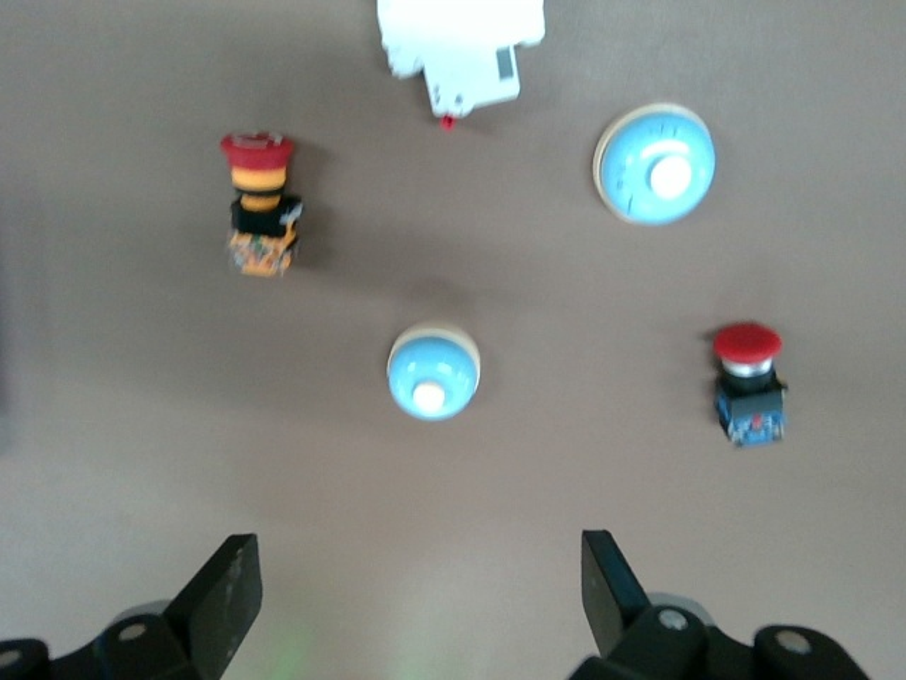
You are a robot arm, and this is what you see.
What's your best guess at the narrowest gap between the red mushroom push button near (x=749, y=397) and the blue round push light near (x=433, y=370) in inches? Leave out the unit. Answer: 5.9
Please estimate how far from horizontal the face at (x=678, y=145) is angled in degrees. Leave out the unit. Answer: 12
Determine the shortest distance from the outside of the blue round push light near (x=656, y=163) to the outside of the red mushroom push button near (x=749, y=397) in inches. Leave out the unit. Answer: 3.5
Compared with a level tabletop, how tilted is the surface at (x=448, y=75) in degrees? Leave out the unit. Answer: 1
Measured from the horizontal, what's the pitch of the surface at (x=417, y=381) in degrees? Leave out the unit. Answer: 20
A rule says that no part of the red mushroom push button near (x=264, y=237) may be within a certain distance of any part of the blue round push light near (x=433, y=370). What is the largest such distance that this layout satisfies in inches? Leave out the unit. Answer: 3.2
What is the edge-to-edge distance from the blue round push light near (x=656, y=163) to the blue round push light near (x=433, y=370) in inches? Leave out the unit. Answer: 4.7
